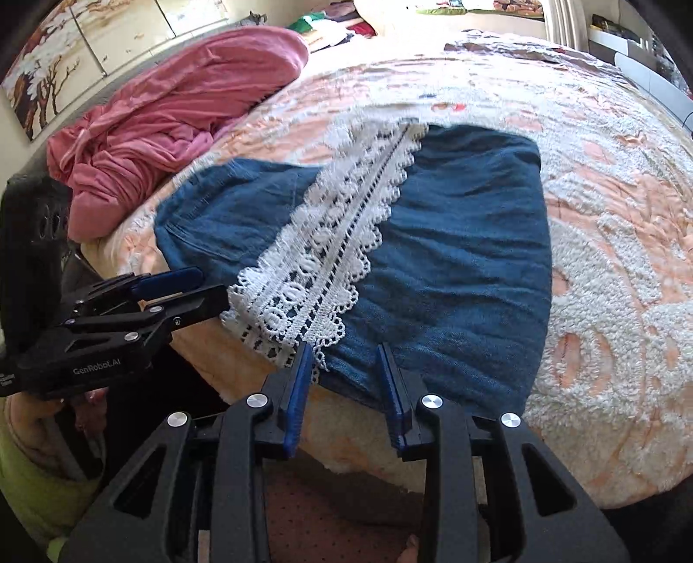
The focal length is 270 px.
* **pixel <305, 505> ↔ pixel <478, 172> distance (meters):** 0.41
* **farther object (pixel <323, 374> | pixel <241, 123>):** pixel <241, 123>
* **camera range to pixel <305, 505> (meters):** 0.26
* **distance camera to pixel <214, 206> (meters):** 0.22
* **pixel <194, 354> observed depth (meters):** 0.20
